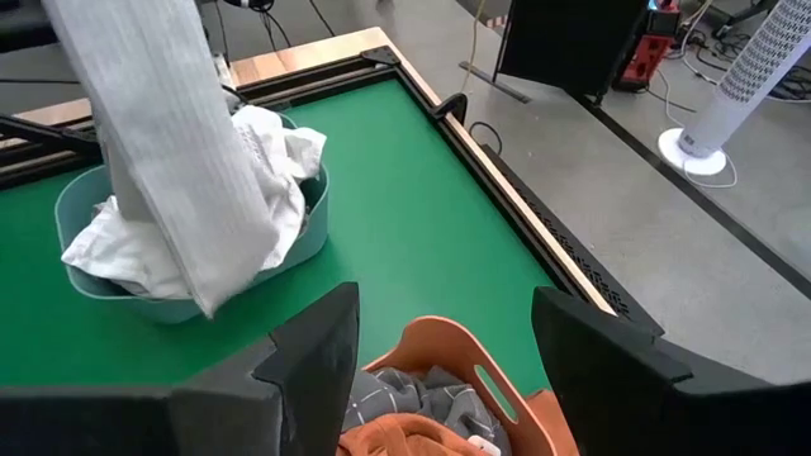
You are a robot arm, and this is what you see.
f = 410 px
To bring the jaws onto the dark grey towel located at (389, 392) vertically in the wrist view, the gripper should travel 0.21 meters down.
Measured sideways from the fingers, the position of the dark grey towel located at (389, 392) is 0.03 meters left.
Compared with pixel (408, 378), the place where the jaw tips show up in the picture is higher.
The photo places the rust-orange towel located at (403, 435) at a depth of 0.34 meters.
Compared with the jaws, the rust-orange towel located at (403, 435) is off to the left.
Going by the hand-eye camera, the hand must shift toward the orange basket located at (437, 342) down.
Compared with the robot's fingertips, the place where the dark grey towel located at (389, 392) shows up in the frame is lower.
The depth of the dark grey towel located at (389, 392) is 0.37 meters.
